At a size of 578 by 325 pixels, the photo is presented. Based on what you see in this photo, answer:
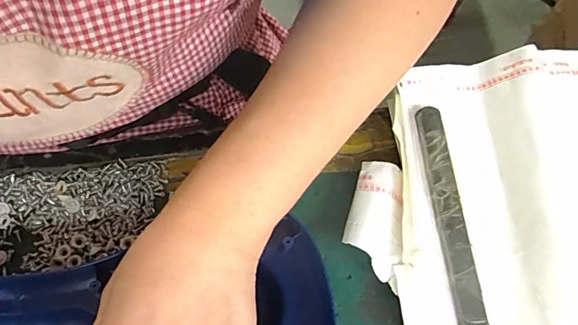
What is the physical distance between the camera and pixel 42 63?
6.83 inches

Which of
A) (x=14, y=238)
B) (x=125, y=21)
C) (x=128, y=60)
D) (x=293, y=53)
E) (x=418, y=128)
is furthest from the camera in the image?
(x=418, y=128)

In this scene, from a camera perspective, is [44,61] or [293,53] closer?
[44,61]

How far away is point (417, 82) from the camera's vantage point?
335 mm

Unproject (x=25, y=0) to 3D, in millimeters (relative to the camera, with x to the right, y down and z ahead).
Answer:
(-97, -60, 148)

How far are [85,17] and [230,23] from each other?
109 millimetres

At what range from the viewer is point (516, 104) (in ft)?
1.019

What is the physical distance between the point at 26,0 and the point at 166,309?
0.431 ft

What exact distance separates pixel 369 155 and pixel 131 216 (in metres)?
0.175

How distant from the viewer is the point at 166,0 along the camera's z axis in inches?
6.54

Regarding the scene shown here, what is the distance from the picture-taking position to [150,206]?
0.281 m

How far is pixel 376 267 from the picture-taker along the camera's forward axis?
27.2 centimetres

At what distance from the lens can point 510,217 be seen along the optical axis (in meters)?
0.294

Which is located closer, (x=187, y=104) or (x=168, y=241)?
(x=168, y=241)

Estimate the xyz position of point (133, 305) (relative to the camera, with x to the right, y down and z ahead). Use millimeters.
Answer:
(-65, 59, 166)

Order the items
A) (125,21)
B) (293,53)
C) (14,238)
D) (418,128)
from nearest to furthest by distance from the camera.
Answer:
(125,21), (293,53), (14,238), (418,128)

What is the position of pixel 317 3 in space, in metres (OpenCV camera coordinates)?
(0.014, -0.083, 0.228)

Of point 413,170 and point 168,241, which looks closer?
point 168,241

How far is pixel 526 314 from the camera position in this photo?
270 millimetres

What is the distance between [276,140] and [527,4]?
4.703 feet

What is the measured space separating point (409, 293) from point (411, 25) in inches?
6.23

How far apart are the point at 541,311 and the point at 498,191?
78 millimetres

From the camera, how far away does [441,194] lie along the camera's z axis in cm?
29.8
